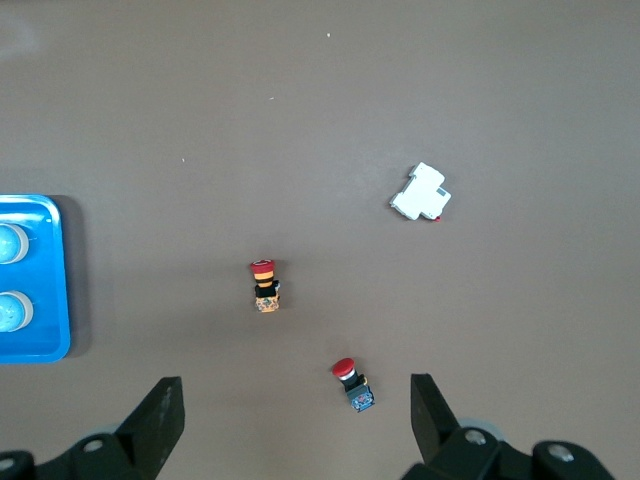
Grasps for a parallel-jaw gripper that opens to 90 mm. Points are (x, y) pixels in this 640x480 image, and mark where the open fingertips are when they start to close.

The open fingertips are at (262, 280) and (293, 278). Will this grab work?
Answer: No

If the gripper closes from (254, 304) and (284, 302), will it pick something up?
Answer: Yes

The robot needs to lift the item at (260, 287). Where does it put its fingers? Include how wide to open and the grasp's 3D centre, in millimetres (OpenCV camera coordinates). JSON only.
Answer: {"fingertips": [[250, 286], [285, 282]], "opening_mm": 56, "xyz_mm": [-86, 68, 610]}

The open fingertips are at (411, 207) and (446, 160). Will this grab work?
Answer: No

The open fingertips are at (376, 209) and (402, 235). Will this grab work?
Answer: No

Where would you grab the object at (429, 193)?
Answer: [[399, 181], [444, 213]]

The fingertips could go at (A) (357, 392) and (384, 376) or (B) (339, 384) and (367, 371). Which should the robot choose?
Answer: B

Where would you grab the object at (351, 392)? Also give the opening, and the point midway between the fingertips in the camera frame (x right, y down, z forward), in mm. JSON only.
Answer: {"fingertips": [[339, 390], [370, 372]], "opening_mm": 58, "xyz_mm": [53, 226, 624]}

